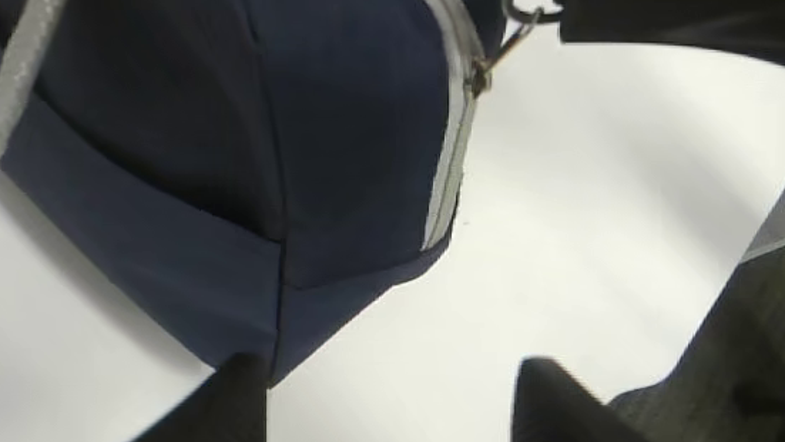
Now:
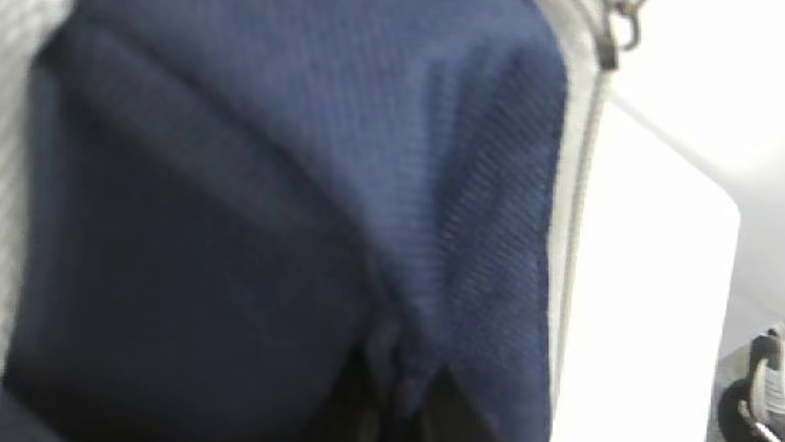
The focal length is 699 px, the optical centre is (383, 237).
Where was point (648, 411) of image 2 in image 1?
[670, 273]
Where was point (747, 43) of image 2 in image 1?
out of view
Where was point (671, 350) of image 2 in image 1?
[713, 225]
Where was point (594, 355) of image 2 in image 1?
[634, 219]
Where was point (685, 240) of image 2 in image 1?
[770, 124]
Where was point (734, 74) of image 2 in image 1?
out of view
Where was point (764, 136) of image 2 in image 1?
out of view
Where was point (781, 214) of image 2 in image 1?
out of view
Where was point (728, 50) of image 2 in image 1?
out of view
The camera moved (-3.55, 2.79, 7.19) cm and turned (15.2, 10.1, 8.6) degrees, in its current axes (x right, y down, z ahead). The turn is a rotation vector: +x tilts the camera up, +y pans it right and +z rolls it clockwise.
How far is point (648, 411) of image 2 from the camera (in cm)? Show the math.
Match in image 1: (670, 273)
Lens distortion: small
Corrected for the turn = (670, 273) rotated by (-15.2, -10.1, -8.6) degrees = (559, 424)
Parallax in x = 559 - 648 = -89 px
Pixels from centre = 559 - 383 = 176 px
Depth = (focal length * move right - pixels from centre * move ahead) / parallax = (699 * (-3.55) - 176 * 7.19) / (-89) = (-2481.45 - 1265.44) / (-89) = -3746.89 / (-89) = 42.1 cm
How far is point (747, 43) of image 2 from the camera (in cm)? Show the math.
Match in image 1: out of view, so can't triangulate
Estimated depth: about 58.7 cm
